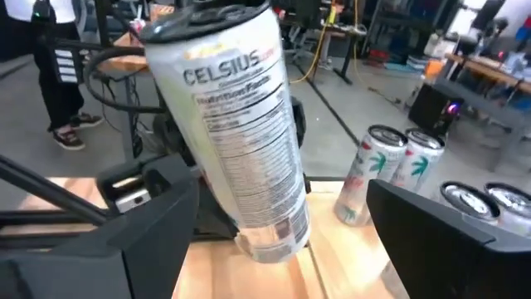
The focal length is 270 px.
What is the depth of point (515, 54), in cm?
267.3
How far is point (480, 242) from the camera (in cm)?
5.9
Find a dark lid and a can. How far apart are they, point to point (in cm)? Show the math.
Dark lid: at (465, 198), depth ≈ 26.9 cm
Can: at (380, 153), depth ≈ 34.9 cm
Offset across the image ≈ 6.8 cm
Depth offset = 34.9 − 26.9 = 8.0 cm
Total distance = √(offset across the image² + depth offset²) = √(6.8² + 8.0²) = 10.5 cm
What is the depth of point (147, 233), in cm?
6.7
